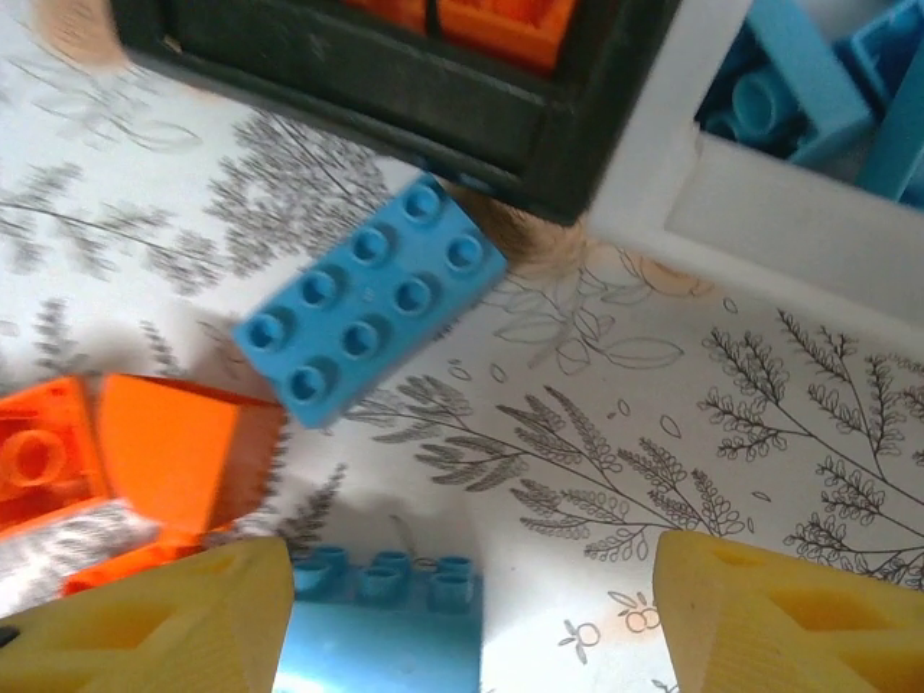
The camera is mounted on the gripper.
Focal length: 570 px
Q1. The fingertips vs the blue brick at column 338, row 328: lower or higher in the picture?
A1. lower

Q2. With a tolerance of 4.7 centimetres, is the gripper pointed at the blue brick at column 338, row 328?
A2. yes

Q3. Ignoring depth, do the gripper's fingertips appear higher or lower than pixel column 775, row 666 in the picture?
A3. higher

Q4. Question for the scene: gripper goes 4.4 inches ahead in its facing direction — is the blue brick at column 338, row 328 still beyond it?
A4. no

